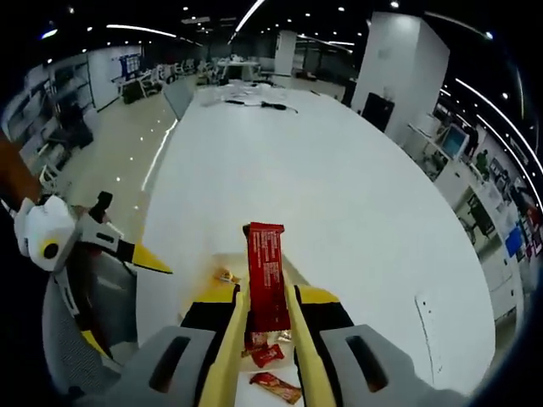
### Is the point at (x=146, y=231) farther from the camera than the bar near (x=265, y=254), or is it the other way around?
The point at (x=146, y=231)

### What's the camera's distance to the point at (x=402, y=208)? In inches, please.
Approximately 18.3 inches

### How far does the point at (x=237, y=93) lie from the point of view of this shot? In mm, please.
Approximately 993 millimeters

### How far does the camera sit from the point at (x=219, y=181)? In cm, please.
Approximately 44.4 centimeters

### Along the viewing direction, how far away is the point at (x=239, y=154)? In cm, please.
Approximately 53.5 centimeters

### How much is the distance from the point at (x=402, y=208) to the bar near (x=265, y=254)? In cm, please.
Approximately 54.8 centimeters

